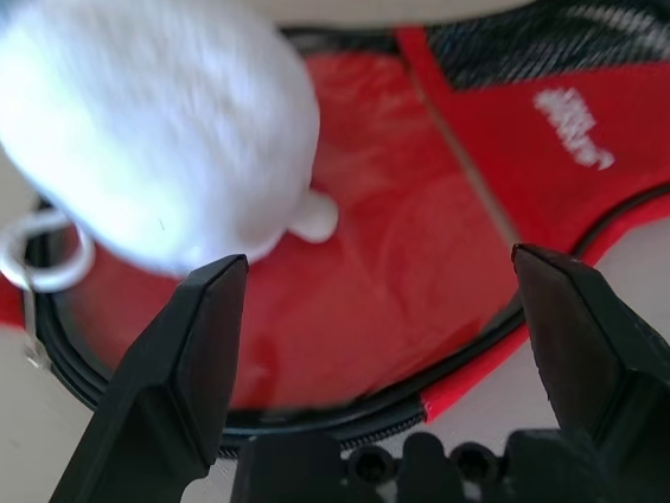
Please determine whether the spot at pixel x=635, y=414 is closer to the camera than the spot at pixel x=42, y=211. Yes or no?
Yes.
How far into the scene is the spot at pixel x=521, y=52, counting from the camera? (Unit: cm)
22.5 cm.
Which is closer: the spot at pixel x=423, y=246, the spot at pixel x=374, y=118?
The spot at pixel x=423, y=246.
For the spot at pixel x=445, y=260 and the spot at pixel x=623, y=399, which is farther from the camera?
The spot at pixel x=445, y=260.
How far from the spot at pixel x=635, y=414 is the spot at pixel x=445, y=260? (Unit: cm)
11.1 cm.
